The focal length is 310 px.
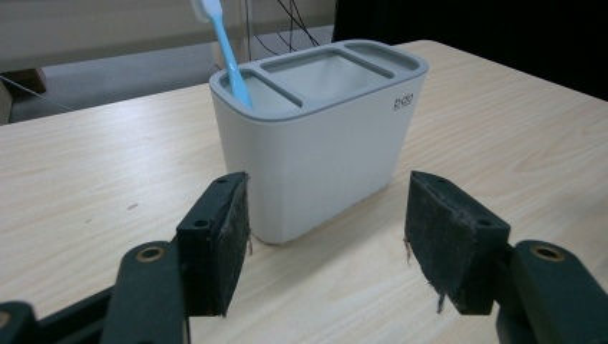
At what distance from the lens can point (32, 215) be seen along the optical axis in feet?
0.806

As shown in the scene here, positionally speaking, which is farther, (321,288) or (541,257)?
(321,288)

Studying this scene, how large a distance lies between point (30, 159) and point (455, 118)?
0.473m

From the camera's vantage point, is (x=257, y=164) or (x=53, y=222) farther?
(x=53, y=222)

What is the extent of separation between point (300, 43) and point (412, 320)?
2.030m

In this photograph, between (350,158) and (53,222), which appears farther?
(53,222)

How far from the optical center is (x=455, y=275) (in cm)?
7.5

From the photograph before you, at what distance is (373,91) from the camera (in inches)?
7.41

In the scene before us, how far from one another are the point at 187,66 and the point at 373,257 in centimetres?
228.7

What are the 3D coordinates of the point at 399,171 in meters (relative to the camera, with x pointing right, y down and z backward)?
(0.095, -0.001, -0.311)

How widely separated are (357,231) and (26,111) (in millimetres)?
2069

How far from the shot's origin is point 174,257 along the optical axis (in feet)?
0.217

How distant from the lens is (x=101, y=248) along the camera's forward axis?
224 mm

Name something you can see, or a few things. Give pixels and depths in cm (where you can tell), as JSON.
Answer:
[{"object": "holder", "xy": [316, 135], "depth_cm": 17.9}, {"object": "toothbrush", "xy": [225, 49]}]

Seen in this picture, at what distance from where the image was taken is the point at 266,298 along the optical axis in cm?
20.0

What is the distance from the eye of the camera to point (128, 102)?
1.306 ft

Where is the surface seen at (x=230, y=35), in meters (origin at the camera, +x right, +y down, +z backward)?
(-0.381, -0.708, -1.598)

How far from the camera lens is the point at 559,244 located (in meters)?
0.247
